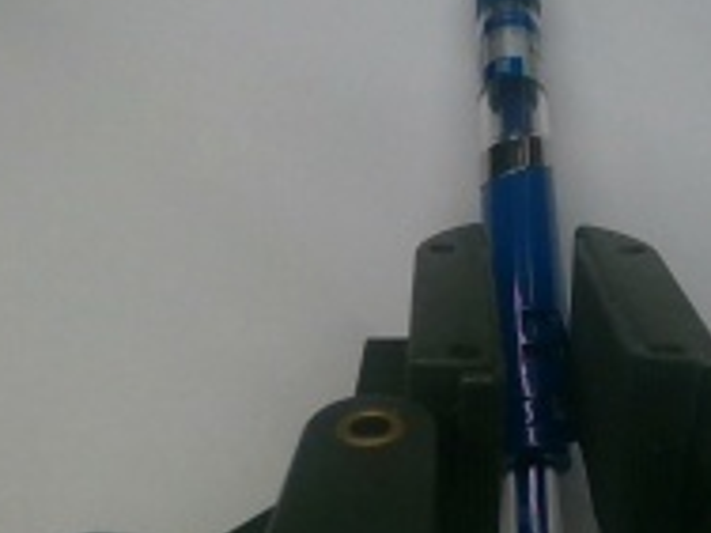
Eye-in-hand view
The camera is separated from the blue plastic ballpoint pen at (520, 168) by 11 cm.
The camera sees the spot at pixel (194, 9) at a depth of 18 cm.
The spot at pixel (206, 444) lies at roughly 12 cm from the camera.
From where the picture was taken, the spot at pixel (100, 406) is about 13 cm away.
From the spot at pixel (478, 13) to the blue plastic ballpoint pen at (520, 168) it is 6 cm.
Relative to the camera, the spot at pixel (228, 379) sits at a depth of 13 cm.
The depth at the spot at pixel (520, 111) is 12 cm.
From the lens, the spot at pixel (599, 308) is about 8 cm away.
